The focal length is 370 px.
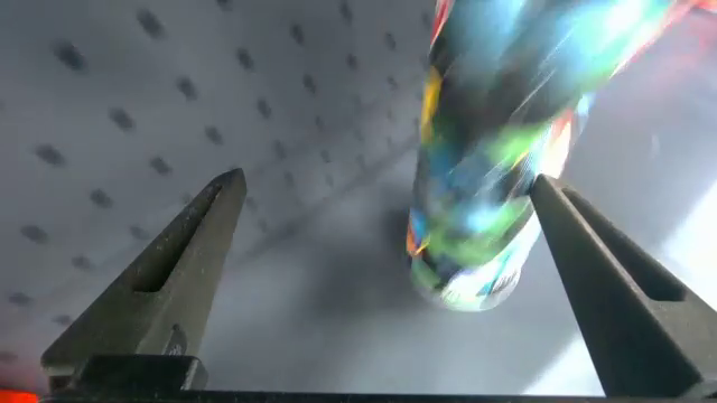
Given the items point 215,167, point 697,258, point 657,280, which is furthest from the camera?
point 697,258

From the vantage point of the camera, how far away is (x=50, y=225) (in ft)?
0.44

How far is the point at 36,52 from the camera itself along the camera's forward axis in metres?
0.10

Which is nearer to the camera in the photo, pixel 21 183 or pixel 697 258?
pixel 21 183

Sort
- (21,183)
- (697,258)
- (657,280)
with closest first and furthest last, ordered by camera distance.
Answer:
(657,280) < (21,183) < (697,258)

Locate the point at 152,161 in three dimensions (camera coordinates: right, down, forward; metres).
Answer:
(-0.081, -0.018, 0.144)

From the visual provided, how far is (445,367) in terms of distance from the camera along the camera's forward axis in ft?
0.60

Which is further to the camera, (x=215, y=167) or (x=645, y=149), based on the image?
(x=645, y=149)

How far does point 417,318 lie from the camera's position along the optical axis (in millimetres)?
196

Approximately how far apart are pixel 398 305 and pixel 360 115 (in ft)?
0.35

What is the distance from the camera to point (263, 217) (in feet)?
0.68

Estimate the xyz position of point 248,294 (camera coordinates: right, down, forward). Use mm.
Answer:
(-62, 49, 204)

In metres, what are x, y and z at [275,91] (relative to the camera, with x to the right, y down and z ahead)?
(-0.037, -0.050, 0.160)

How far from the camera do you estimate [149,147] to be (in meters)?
0.14

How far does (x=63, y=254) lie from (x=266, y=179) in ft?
0.29

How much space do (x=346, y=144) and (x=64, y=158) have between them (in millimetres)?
132

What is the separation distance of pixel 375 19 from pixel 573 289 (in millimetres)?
140

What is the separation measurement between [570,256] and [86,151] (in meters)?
0.16

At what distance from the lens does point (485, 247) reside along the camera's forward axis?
14.0 cm

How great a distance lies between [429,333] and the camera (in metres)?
0.19

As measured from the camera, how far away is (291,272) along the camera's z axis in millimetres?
211

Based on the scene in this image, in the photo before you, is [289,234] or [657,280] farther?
[289,234]

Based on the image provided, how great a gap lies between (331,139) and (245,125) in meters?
0.05
